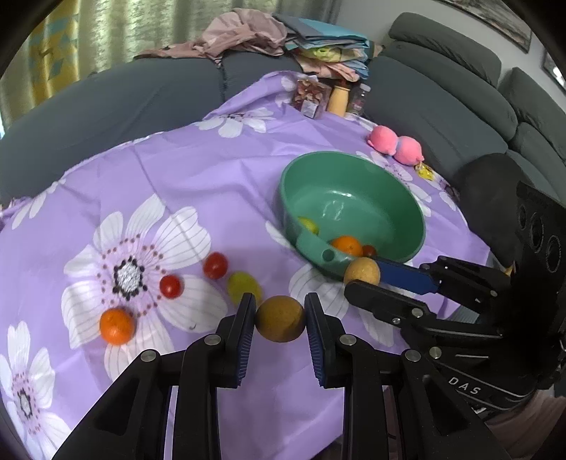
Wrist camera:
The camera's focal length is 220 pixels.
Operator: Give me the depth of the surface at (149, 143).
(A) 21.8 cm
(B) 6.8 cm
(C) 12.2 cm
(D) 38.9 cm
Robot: D
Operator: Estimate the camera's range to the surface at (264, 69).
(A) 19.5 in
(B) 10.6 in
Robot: A
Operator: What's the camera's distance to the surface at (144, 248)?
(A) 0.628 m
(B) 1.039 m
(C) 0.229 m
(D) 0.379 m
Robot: C
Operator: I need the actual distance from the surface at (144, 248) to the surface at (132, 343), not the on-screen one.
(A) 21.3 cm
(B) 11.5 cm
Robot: B
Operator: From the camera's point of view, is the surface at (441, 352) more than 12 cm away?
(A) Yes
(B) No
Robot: B
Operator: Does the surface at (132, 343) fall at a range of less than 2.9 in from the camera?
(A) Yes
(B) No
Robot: B
